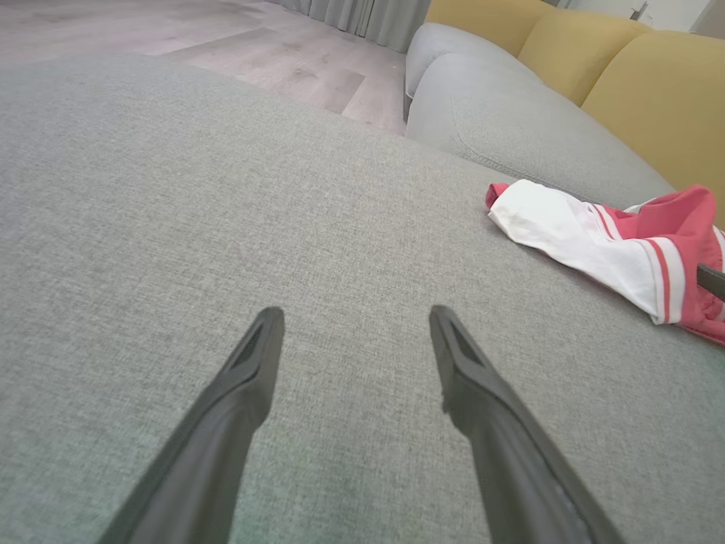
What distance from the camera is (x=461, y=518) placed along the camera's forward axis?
121 mm

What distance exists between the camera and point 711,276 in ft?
0.733

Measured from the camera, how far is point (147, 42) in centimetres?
148.7

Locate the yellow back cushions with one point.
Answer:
[701, 99]

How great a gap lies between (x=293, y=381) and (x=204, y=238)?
8.4cm

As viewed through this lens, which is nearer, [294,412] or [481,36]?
[294,412]

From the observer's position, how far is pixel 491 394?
7.4 cm

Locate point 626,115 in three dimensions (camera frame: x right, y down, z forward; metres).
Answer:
(0.823, -0.490, 1.165)

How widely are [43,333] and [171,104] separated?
216mm

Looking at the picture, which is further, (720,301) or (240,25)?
(240,25)

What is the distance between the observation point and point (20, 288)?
131 mm

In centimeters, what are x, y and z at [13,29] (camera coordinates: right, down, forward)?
(-119.4, -83.5, 119.9)

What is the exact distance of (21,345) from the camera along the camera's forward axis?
117 mm

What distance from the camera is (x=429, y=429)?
139mm

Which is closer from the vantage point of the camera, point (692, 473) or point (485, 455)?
point (485, 455)

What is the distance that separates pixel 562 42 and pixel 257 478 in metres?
2.270

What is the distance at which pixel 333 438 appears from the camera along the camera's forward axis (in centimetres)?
12.7

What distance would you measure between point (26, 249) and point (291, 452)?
134mm
